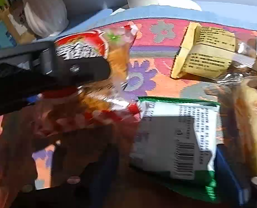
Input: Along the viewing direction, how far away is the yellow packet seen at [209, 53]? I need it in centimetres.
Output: Somewhere near 12.6 centimetres.
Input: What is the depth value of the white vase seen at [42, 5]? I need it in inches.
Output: Close to 10.9 inches.
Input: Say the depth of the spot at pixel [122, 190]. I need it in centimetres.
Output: Around 11.7 centimetres.
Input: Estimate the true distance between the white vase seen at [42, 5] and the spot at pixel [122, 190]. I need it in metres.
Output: Roughly 0.351 metres.
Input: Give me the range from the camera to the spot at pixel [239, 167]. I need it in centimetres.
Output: Somewhere near 7.4 centimetres.
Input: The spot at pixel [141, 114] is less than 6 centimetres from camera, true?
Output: no
